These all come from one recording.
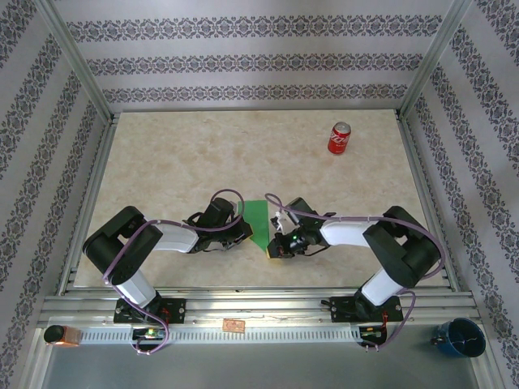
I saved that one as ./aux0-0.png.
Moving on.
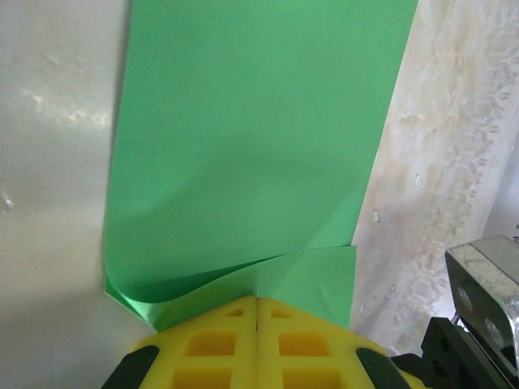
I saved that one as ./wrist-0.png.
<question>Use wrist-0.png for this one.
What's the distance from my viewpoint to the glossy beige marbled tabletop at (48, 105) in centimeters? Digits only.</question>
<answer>4.5</answer>
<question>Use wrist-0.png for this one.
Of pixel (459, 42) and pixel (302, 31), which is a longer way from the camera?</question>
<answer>pixel (459, 42)</answer>
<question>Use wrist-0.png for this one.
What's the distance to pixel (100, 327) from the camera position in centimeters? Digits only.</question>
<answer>6.1</answer>
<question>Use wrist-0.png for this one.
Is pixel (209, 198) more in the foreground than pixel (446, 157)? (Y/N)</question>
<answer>Y</answer>
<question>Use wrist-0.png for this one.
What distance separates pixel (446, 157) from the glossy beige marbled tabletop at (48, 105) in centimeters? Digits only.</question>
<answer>23.1</answer>
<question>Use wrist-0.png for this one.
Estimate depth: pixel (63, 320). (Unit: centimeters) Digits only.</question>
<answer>5.5</answer>
